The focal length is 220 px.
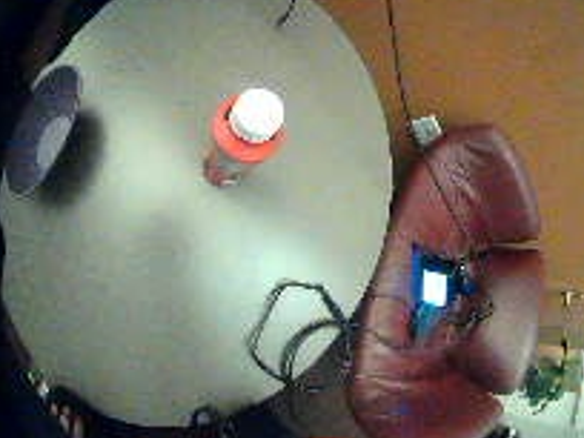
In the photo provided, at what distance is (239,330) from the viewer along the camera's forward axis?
32.4 centimetres

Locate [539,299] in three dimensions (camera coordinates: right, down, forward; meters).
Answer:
(0.958, 0.310, 0.437)

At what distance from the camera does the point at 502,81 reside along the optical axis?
349 millimetres

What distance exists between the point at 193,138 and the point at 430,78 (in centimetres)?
68.4

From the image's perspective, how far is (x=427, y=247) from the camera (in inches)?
19.71

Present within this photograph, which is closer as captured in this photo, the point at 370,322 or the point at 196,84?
the point at 196,84

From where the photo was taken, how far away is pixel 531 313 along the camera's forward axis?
1.428ft

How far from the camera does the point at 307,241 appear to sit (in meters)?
0.387

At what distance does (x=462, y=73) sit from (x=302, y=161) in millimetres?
560

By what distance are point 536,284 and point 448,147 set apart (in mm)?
718

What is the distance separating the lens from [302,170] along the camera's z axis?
38.7 cm

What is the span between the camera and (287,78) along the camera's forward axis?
378 millimetres

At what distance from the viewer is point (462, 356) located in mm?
548

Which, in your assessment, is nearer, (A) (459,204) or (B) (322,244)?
(B) (322,244)

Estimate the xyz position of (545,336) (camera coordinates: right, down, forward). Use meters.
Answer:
(2.236, 1.079, 0.854)

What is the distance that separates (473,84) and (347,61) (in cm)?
38.5

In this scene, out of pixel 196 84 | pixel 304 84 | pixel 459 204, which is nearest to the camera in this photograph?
pixel 196 84

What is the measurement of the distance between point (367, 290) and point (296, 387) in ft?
0.853

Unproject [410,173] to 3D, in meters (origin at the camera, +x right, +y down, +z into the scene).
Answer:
(0.323, -0.137, 0.538)

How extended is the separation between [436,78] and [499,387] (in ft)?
3.924

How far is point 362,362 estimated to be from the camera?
0.386m

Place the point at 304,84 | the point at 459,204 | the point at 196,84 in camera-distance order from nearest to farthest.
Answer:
the point at 196,84 → the point at 304,84 → the point at 459,204

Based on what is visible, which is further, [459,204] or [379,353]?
[459,204]
